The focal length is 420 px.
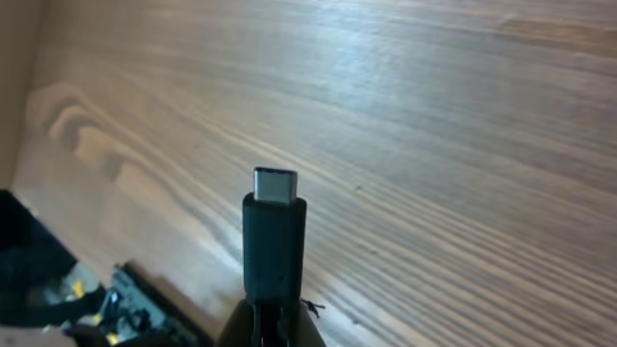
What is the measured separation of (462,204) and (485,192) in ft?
0.057

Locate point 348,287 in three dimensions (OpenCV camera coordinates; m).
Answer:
(0.032, 0.095, 0.353)

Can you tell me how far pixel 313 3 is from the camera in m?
0.377

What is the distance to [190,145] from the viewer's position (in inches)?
18.21

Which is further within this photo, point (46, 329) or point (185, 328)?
point (185, 328)

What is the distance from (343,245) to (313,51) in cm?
17.3

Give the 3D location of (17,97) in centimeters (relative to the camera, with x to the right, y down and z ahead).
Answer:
(-52.3, -13.6, 69.7)

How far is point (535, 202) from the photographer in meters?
0.281

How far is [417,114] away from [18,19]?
69.8 cm

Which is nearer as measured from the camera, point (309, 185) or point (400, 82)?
point (400, 82)

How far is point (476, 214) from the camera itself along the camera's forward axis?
0.300m

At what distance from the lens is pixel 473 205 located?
30.1cm

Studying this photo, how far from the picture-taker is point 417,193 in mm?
323

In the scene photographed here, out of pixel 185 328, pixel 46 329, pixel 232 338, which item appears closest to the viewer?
pixel 232 338

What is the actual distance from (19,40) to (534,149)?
2.563 feet

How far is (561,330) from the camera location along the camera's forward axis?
273mm

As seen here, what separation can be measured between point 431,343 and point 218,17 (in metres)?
0.372

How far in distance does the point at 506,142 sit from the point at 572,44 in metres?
0.071

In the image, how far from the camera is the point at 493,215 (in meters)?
0.295

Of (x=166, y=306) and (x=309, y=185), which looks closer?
(x=309, y=185)

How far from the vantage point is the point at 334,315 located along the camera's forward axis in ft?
1.181

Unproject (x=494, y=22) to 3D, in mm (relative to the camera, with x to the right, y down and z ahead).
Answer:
(128, -105, 297)

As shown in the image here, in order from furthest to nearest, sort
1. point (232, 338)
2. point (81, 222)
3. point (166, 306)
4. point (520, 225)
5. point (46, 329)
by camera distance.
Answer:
point (81, 222)
point (166, 306)
point (46, 329)
point (520, 225)
point (232, 338)
